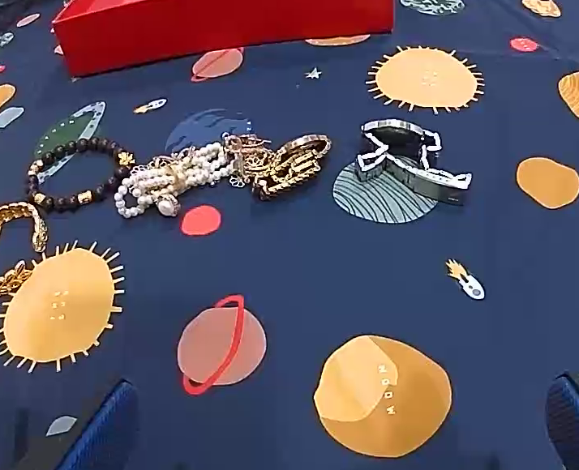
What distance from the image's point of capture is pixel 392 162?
9.23 inches

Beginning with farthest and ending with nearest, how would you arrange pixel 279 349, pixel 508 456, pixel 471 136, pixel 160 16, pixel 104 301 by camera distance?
pixel 160 16
pixel 471 136
pixel 104 301
pixel 279 349
pixel 508 456

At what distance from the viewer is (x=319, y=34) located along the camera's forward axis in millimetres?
330

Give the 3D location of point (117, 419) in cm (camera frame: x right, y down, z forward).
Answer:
(-4.0, 4.1, 10.4)

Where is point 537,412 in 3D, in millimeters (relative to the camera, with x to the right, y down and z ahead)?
(86, 63, 154)

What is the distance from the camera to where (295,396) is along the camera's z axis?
17.3 centimetres

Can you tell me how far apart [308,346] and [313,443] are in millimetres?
38

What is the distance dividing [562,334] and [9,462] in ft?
0.740

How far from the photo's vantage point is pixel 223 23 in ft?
1.054

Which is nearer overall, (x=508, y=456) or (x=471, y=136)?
(x=508, y=456)

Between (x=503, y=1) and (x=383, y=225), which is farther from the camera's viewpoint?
(x=503, y=1)

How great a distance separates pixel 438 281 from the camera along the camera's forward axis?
0.196 meters

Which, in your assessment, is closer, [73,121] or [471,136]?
[471,136]

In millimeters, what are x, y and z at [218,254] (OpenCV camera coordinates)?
(-31, 9, 220)

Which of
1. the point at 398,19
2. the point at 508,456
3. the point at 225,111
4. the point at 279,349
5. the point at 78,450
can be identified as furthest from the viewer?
the point at 398,19

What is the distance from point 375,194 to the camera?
0.762ft

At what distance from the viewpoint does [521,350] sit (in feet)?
0.558

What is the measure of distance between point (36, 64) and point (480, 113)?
0.367 m

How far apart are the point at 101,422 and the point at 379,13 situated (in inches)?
12.14

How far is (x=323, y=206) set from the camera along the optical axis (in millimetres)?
231

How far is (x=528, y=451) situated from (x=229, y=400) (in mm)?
107

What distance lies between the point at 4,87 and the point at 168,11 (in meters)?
0.176

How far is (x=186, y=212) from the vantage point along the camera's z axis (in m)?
0.240
